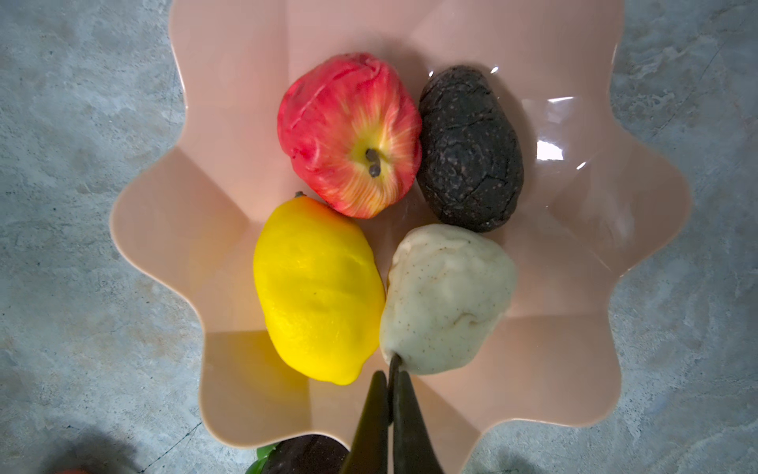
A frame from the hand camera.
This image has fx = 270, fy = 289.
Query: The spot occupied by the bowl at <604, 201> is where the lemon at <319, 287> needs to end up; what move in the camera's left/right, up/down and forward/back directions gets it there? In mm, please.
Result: right 143 millimeters / up 37 millimeters / forward 32 millimeters
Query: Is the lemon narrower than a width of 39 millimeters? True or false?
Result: false
